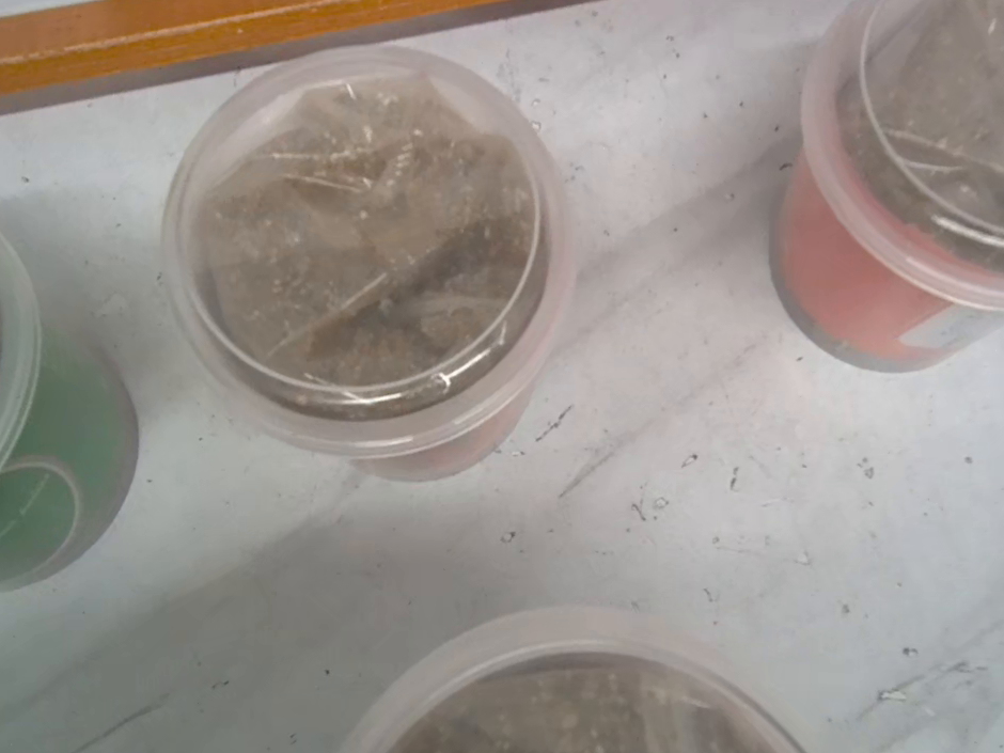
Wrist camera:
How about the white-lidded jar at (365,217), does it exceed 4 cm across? yes
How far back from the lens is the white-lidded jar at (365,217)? Close to 134 mm.
